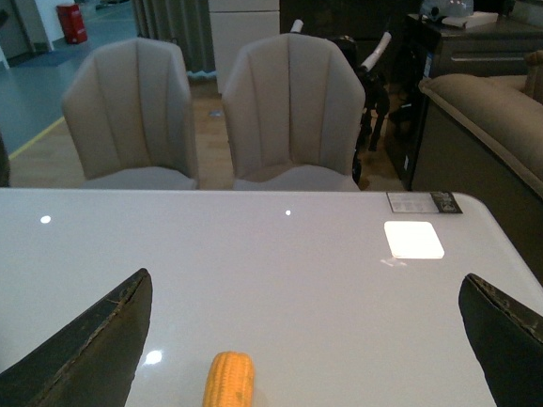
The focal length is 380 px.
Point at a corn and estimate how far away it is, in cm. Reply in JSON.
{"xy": [228, 388], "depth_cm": 36.2}
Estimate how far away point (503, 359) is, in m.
0.083
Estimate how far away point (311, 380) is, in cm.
43.8
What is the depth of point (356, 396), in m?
0.423
